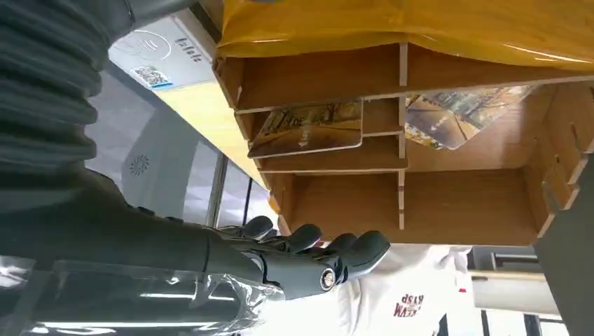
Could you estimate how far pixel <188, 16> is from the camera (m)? In this image, the depth of pixel <188, 16> is roughly 0.191 m.
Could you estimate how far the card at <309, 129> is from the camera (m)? In this image, the depth of the card at <309, 129> is roughly 0.151 m.
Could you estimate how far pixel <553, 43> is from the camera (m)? In this image, the depth of pixel <553, 43> is roughly 0.131 m.
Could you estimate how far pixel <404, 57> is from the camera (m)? In this image, the depth of pixel <404, 57> is roughly 0.149 m.
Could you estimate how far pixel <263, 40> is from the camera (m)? In this image, the depth of pixel <263, 40> is roughly 0.160 m.
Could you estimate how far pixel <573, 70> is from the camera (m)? In this image, the depth of pixel <573, 70> is roughly 0.136 m.
